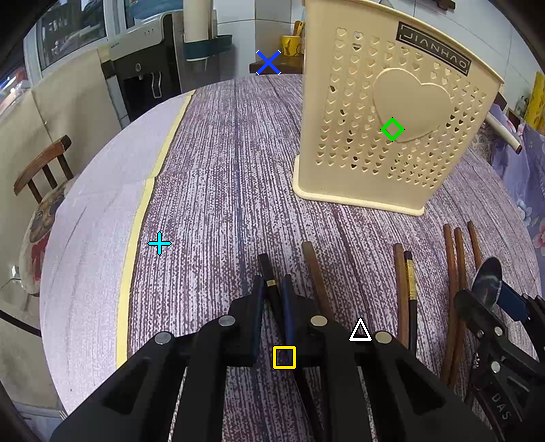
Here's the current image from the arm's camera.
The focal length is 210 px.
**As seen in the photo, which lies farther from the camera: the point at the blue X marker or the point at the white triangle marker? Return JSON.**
{"value": "point at the blue X marker"}

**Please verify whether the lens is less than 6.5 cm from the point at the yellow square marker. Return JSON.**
{"value": false}

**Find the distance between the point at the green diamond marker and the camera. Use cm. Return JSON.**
{"value_cm": 10.6}

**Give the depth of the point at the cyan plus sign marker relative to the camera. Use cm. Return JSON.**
{"value_cm": 14.4}

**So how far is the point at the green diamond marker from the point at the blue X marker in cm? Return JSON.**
{"value_cm": 71.3}

